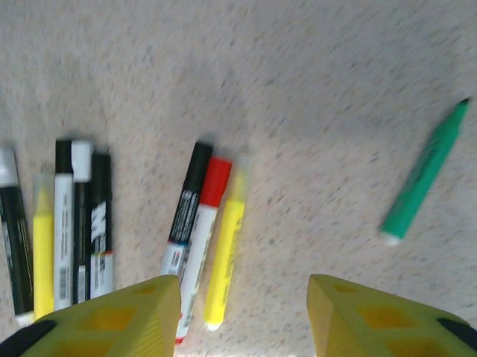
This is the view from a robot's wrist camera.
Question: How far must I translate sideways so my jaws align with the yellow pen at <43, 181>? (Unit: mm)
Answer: Left: 171 mm.

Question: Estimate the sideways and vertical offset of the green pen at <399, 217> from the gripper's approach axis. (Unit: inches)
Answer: Right: 4.5 in and down: 1.8 in.

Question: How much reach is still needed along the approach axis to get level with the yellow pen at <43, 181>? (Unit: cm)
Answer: ~15.4 cm.

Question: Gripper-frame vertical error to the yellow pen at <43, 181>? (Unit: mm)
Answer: Down: 38 mm.

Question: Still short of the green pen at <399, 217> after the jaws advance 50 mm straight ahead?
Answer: Yes.

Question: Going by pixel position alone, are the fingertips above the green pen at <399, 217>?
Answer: No.

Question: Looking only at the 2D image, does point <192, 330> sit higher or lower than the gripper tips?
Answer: Lower.

